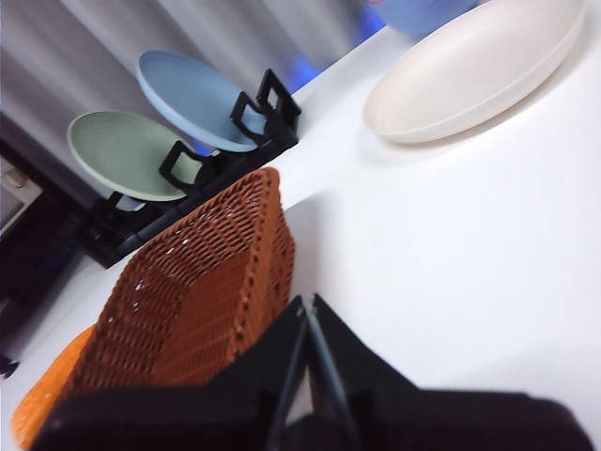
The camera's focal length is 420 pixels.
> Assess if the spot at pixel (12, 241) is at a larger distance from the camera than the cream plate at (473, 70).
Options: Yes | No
Yes
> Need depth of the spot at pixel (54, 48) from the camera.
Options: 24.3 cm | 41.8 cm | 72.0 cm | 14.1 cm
72.0 cm
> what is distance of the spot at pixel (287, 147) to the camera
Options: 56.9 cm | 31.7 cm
56.9 cm
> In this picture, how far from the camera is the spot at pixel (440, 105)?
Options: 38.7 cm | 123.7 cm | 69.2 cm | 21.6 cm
38.7 cm
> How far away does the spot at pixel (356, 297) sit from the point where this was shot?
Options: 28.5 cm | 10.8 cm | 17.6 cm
28.5 cm
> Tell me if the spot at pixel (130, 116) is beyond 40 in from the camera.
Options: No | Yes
No
